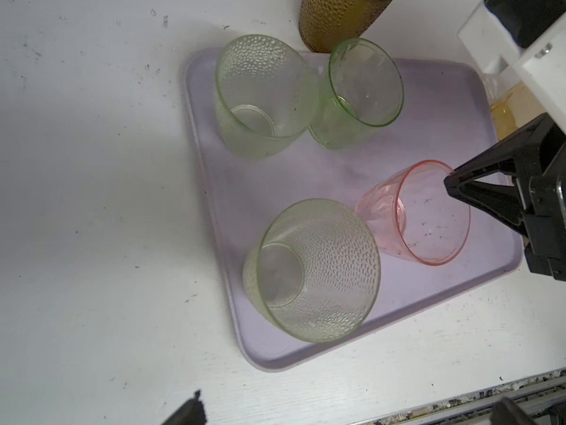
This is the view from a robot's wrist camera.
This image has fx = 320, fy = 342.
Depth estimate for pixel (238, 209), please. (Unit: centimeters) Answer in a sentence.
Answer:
From the lens, pixel (238, 209) is about 30 cm away.
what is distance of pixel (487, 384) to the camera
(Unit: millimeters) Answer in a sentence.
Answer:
The depth of pixel (487, 384) is 337 mm.
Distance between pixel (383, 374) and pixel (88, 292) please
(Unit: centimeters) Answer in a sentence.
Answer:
In the real scene, pixel (383, 374) and pixel (88, 292) are separated by 26 cm, point to point.
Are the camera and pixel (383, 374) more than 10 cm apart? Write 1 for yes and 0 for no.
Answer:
1
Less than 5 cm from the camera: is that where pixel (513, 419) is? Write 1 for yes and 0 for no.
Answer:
0
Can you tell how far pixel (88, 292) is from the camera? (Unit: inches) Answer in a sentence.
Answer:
Pixel (88, 292) lies at roughly 10 in from the camera.
